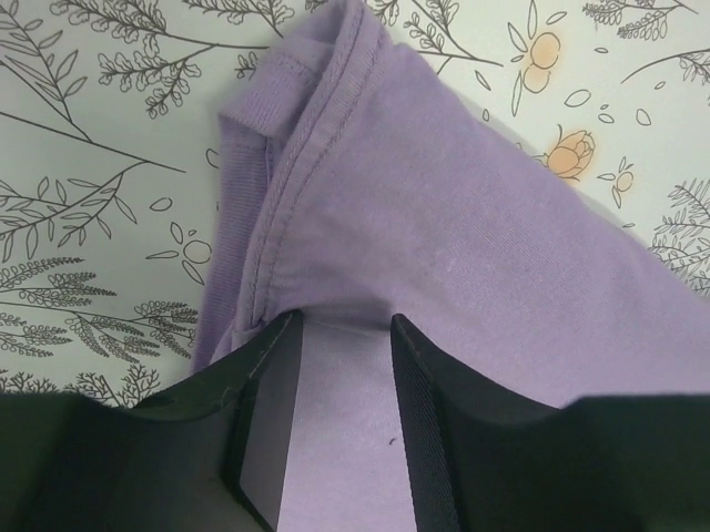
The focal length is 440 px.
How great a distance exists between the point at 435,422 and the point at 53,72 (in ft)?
0.392

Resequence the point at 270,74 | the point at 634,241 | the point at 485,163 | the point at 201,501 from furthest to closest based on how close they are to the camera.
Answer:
the point at 634,241 > the point at 485,163 > the point at 270,74 > the point at 201,501

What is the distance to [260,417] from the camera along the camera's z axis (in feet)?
0.286

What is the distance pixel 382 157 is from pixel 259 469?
9.1 cm

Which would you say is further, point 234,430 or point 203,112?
point 203,112

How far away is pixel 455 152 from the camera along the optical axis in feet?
0.449

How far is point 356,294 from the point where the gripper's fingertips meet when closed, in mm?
11

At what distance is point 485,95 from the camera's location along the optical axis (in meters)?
0.137

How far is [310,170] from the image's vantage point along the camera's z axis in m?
0.127

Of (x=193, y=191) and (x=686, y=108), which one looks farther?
(x=686, y=108)

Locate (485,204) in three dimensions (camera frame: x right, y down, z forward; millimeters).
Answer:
(47, -22, 146)

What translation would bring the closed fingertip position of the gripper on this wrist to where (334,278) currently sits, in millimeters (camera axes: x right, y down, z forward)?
(-3, -15, -4)

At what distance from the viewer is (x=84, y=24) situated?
10.4cm

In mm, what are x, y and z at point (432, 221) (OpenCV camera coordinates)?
(29, -16, 145)

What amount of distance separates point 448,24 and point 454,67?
1.2cm

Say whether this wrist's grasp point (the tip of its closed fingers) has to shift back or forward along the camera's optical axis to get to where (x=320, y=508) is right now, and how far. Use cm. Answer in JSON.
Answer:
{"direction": "forward", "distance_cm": 4.0}

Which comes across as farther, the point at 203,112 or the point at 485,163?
the point at 485,163

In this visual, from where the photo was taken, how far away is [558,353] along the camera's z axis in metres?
0.187

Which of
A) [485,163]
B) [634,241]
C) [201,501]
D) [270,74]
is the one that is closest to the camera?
[201,501]

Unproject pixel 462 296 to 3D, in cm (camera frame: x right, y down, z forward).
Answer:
(4.3, 1.0, 16.1)

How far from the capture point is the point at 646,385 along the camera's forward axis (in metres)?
0.214

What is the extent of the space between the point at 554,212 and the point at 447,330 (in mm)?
58

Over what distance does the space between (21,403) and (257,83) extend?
10.3 cm

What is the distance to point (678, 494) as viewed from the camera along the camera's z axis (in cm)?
2.9

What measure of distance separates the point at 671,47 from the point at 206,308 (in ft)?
0.589

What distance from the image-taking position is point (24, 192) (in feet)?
0.380

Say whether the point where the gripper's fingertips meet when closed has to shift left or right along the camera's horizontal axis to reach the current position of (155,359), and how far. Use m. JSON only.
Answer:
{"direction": "left", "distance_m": 0.063}
